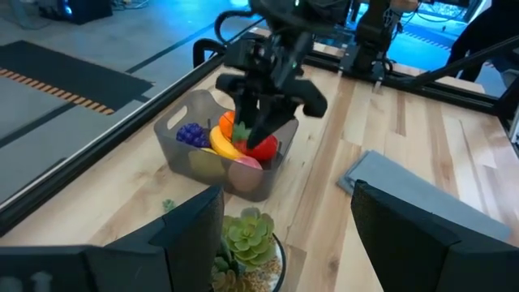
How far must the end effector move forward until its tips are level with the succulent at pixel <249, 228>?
Around 14.1 centimeters forward.

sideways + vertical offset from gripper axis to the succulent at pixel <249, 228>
Go 2.5 centimeters left and 12.3 centimeters down.

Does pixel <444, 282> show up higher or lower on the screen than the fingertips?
Pixel <444, 282> is lower in the shot.

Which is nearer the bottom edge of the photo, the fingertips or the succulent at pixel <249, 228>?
The succulent at pixel <249, 228> is nearer the bottom of the photo than the fingertips.

